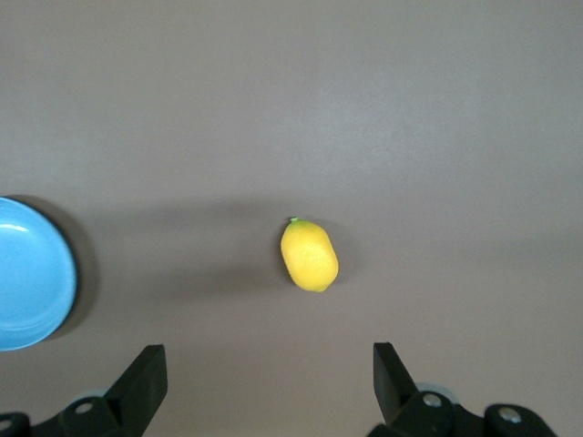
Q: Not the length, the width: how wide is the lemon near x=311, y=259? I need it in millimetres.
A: 57 millimetres.
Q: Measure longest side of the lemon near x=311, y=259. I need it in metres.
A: 0.092 metres.
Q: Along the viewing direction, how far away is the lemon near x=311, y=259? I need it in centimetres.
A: 39.5 centimetres.
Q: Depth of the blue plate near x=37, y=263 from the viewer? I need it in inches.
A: 17.7 inches.
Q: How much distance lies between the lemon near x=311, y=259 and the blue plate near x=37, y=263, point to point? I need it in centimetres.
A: 35.4 centimetres.
